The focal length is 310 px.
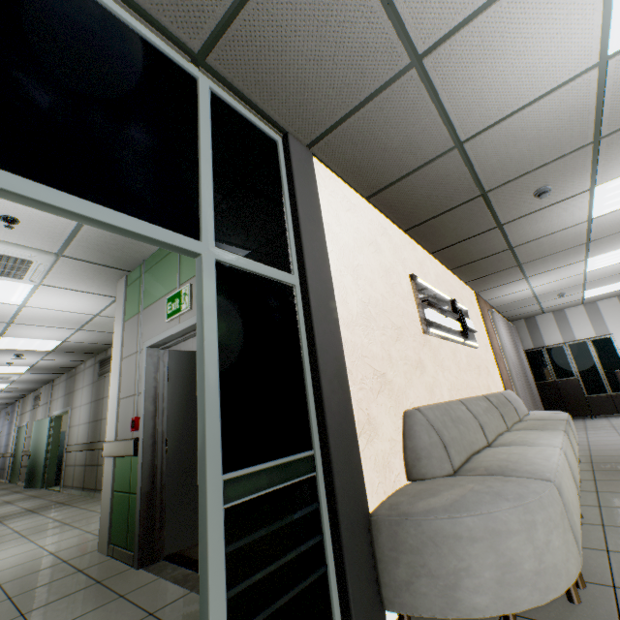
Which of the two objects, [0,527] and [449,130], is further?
[0,527]

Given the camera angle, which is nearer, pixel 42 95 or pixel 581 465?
pixel 42 95

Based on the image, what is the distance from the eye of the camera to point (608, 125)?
111 inches

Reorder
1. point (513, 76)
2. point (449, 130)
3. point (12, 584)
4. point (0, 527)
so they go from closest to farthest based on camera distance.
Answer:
point (513, 76), point (449, 130), point (12, 584), point (0, 527)

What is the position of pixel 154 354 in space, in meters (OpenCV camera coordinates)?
(-1.78, 0.51, 3.55)

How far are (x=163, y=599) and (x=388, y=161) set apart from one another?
4.02 metres

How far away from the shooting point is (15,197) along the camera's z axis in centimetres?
106

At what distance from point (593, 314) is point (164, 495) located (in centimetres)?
1214

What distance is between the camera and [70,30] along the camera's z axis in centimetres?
139

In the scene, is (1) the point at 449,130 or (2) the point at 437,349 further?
(2) the point at 437,349

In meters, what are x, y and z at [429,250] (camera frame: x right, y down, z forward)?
(1.84, -0.92, 4.77)

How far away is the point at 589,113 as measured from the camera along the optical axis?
266cm

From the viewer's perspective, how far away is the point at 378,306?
9.39ft

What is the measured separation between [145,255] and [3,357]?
6.52m

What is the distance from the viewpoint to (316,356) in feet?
6.28

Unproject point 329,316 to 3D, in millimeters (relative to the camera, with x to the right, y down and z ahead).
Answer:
(137, 43, 2137)

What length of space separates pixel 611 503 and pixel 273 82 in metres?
4.67

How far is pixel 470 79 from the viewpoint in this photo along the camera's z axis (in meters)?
2.24

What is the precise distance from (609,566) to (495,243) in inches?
158

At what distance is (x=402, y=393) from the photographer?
8.90 feet

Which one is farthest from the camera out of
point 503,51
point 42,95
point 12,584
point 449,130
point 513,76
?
point 12,584

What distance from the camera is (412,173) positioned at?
3.11m

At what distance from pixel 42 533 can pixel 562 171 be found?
8.22 metres
